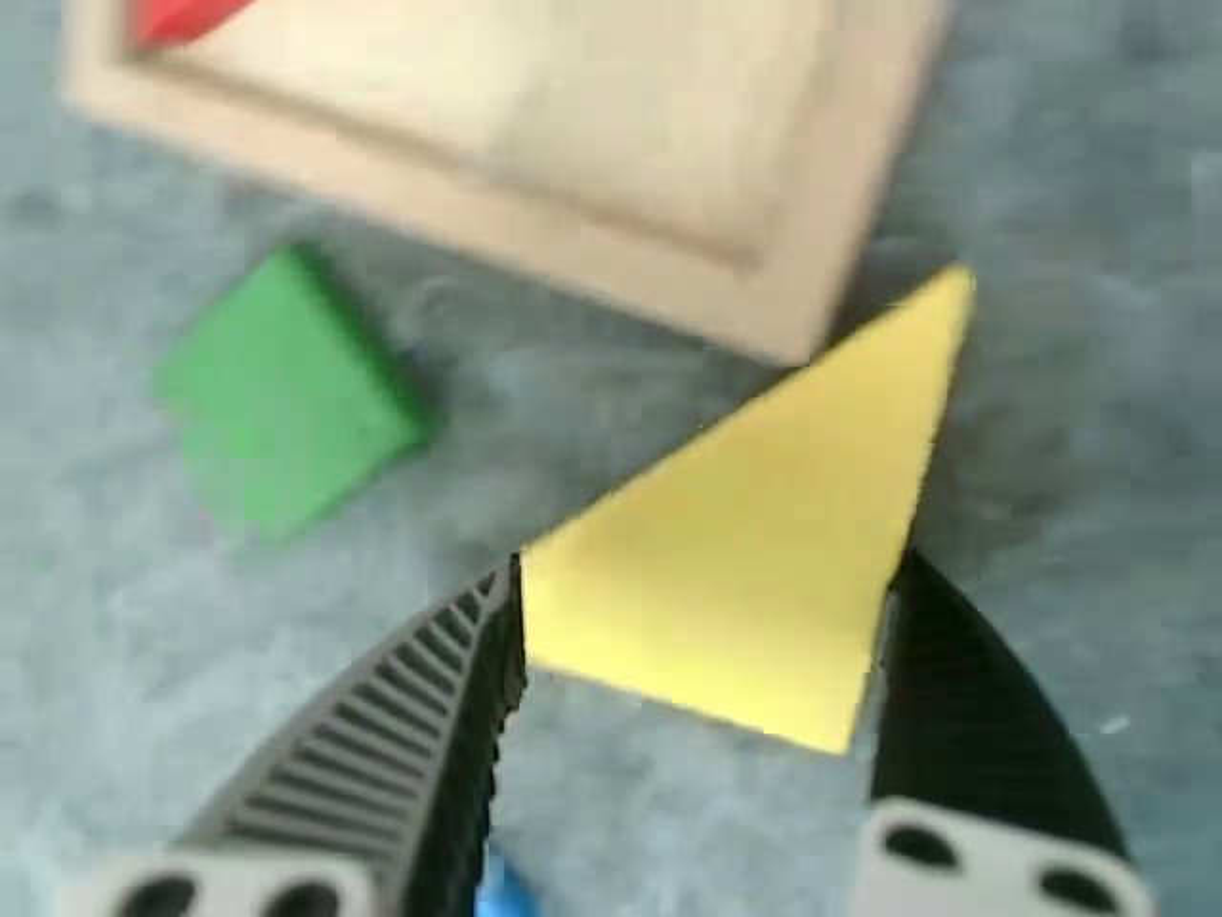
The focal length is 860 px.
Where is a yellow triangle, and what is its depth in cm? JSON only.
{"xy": [762, 535], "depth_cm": 13.2}
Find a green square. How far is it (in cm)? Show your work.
Location: (287, 392)
Edges: (209, 307), (351, 492)
Size in the image = sqrt((351 - 209)**2 + (492 - 307)**2) = 233 px
Physical size ~ 4.2 cm
Depth = focal length * physical size / size in the image = 860 * 4.2 / 233 = 15.5 cm
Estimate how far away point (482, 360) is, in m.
0.154
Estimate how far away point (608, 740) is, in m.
0.160
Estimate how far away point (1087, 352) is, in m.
0.123
